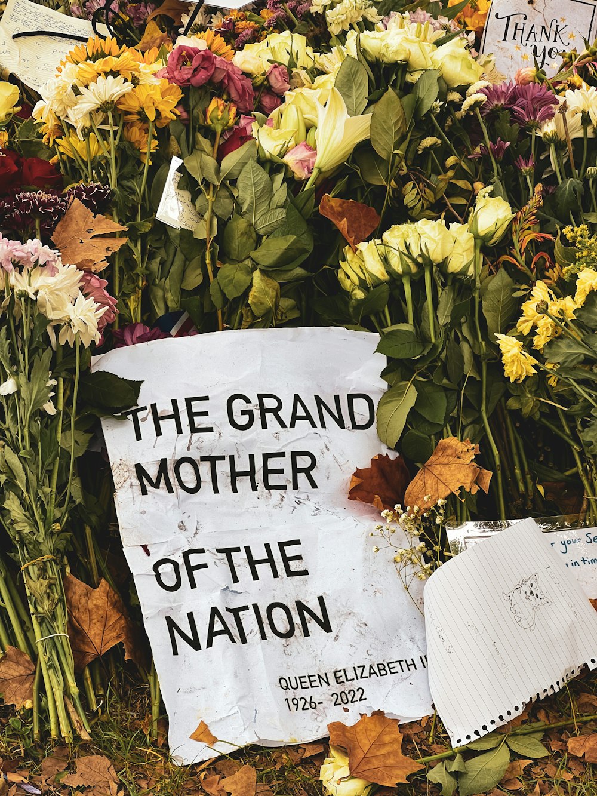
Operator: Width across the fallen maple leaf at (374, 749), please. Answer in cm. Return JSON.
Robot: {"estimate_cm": 8.5}
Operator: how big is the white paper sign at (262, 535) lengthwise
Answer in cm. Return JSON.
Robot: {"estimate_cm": 41.7}
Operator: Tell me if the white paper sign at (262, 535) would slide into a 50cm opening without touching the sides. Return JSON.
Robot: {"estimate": true}
